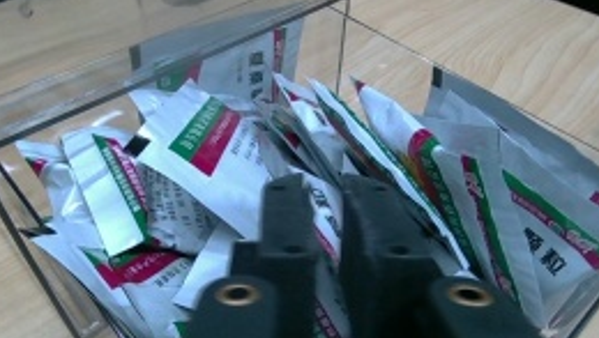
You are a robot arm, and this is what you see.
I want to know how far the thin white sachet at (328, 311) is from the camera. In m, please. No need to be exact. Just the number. 0.11
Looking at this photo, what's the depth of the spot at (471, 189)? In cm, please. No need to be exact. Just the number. 15
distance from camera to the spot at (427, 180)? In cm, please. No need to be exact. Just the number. 15
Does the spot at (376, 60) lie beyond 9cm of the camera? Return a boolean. true
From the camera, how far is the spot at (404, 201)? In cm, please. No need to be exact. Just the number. 12
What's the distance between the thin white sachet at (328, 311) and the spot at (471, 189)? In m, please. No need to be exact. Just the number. 0.07
